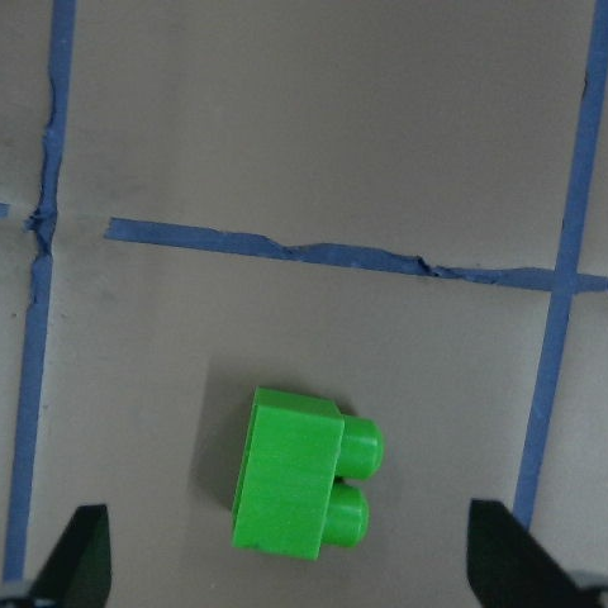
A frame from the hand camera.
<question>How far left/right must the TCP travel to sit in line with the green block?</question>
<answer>Right 1.0 centimetres</answer>
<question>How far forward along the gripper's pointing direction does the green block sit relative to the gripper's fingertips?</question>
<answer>8.5 centimetres</answer>
